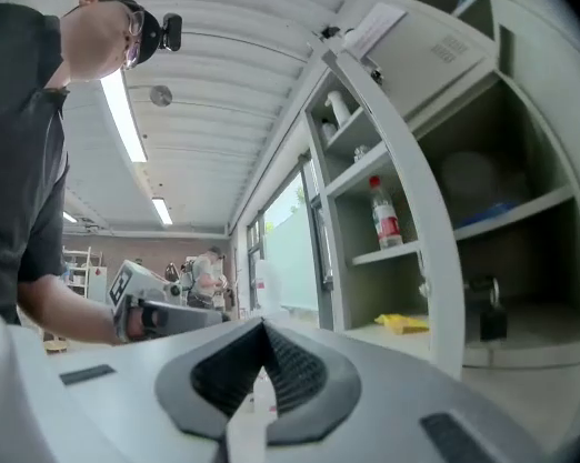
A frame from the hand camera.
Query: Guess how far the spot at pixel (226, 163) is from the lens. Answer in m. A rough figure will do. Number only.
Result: 2.43
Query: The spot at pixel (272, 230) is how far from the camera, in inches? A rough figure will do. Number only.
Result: 118
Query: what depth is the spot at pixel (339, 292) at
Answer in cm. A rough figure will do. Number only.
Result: 48
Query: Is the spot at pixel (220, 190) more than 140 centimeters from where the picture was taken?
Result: yes
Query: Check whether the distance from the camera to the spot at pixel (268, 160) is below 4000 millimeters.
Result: yes
